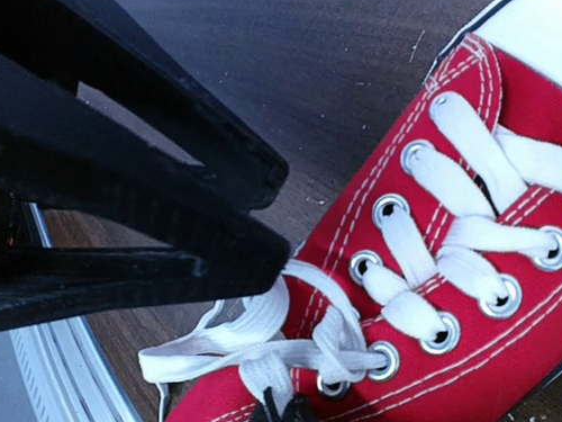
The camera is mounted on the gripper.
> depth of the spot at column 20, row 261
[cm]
Estimated at 6.7 centimeters.
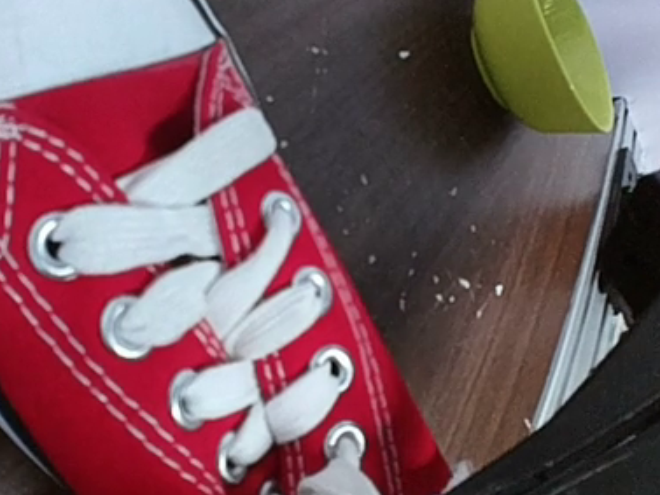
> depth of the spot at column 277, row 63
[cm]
Estimated at 18.8 centimeters.
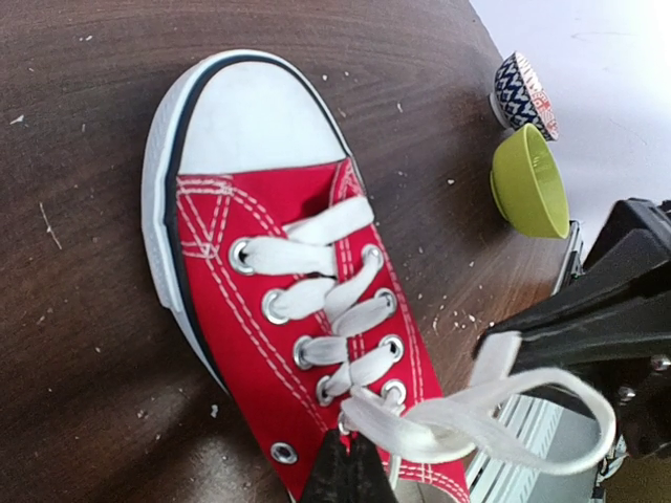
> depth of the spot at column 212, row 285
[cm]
Estimated at 8.9 centimeters.
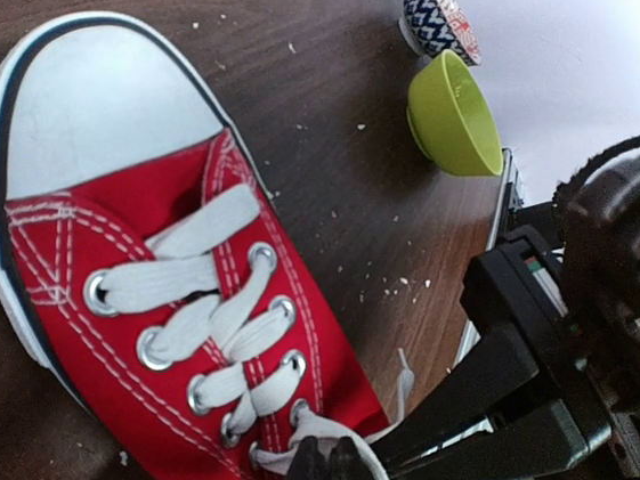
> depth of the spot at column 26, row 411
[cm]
Estimated at 8.0 centimeters.
